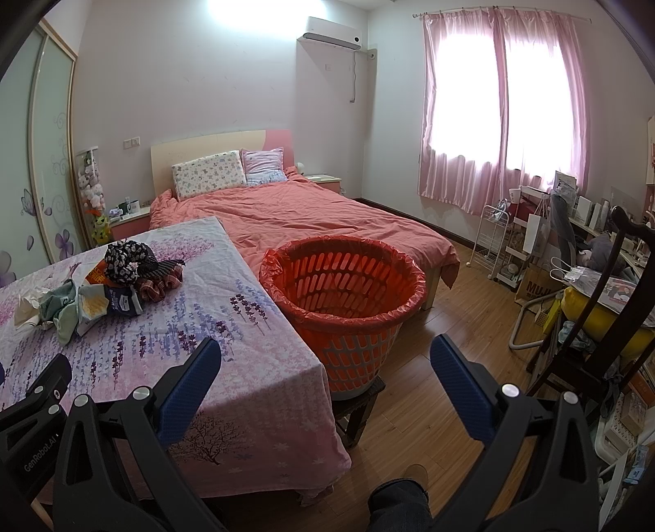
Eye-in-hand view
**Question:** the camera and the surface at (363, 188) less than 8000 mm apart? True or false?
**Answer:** True.

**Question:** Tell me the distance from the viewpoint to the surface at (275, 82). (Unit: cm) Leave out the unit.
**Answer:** 211.8

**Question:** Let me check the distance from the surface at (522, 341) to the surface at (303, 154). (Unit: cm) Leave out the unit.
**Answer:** 273.2

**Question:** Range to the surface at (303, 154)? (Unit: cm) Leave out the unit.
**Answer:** 268.6

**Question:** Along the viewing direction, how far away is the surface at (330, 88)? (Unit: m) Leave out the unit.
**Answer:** 2.463

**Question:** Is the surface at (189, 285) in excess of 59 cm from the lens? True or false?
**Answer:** False.

